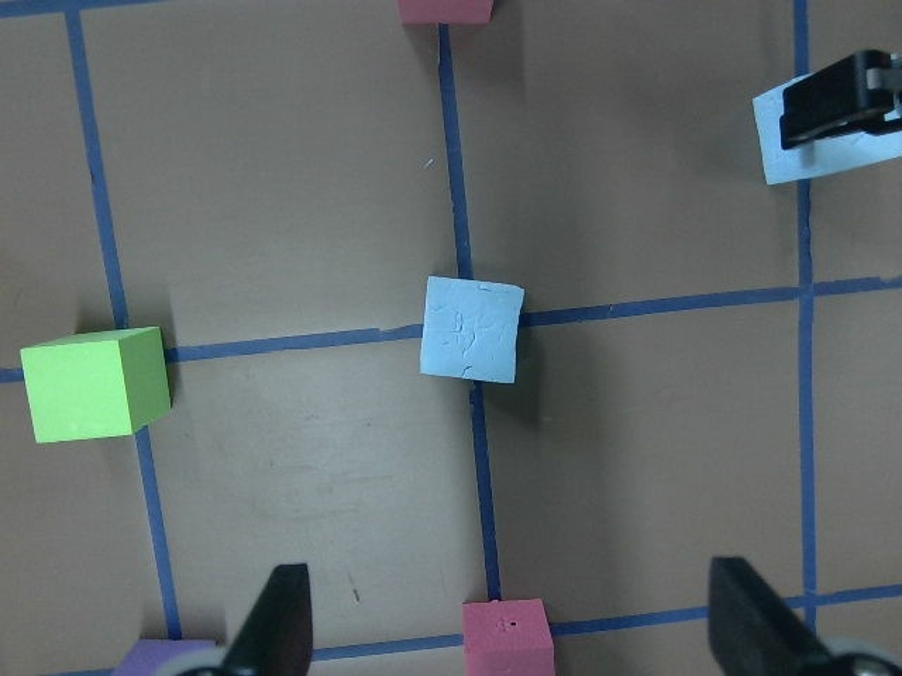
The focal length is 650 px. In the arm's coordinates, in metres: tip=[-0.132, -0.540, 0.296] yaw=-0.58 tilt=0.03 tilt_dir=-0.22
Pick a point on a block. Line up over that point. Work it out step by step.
Block: at (95, 386)
Spot straight below the gripper: (461, 377)
Gap right in the picture ≈ -0.225 m
Gap up in the picture ≈ 0.010 m
Picture right, in the arm's axes = (cos(yaw), sin(yaw)) = (cos(-0.58), sin(-0.58)) = (0.836, -0.548)
Picture up, in the arm's axes = (-sin(yaw), cos(yaw)) = (0.548, 0.836)
Move = gap right · picture right + gap up · picture up = -0.225 · (0.836, -0.548) + 0.010 · (0.548, 0.836) = (-0.183, 0.132) m
Goal = tip + move = (-0.132, -0.540) + (-0.183, 0.132) = (-0.315, -0.408) m
Length of the move = √((-0.183)² + 0.132²) = 0.226 m
Lined up already (within 0.02 m)? 0.226 ≥ 0.02, so no
